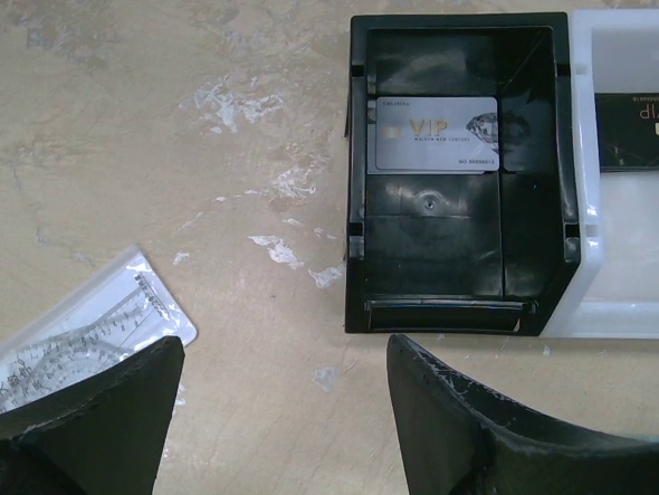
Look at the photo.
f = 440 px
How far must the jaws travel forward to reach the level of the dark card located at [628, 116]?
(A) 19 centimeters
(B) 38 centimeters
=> (A)
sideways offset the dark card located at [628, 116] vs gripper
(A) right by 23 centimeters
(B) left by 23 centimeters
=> (A)
